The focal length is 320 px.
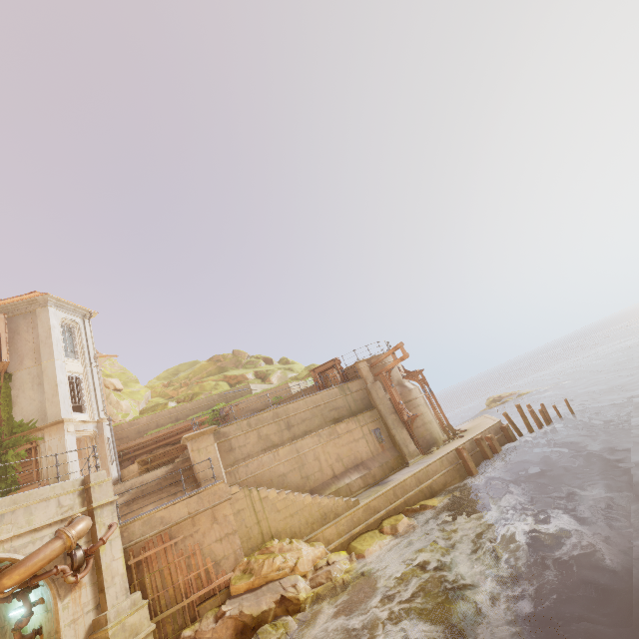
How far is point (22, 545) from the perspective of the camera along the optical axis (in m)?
8.88

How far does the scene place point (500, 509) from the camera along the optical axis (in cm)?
1328

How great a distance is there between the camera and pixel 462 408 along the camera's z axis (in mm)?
70750

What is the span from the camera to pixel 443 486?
54.7ft

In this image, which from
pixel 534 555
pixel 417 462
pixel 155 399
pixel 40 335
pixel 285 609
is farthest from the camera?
pixel 155 399

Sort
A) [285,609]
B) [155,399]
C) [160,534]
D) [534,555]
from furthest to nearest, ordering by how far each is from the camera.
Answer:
[155,399] → [160,534] → [285,609] → [534,555]

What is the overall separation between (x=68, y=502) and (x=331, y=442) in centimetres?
1206

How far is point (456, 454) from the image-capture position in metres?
18.0

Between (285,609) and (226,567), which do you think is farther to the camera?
(226,567)

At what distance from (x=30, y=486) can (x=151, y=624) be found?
12056 millimetres

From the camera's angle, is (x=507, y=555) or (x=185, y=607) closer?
(x=507, y=555)

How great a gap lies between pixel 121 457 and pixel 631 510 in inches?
1028

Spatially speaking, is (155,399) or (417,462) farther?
(155,399)

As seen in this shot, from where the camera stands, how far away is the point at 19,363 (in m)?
19.3

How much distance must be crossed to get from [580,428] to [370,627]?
18.0 meters

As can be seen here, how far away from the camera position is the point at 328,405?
19.7 m

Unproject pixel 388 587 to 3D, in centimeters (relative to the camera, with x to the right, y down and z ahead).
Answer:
(219, 846, 1008)

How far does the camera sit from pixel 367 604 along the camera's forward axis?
9.97 meters

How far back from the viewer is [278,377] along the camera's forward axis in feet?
116

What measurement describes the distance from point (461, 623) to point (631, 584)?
3850mm

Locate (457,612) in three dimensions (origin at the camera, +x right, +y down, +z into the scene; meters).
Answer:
(3.52, 7.47, 8.14)

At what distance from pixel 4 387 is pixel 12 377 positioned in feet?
2.20

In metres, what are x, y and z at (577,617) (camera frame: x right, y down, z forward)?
(5.54, 6.40, 6.86)
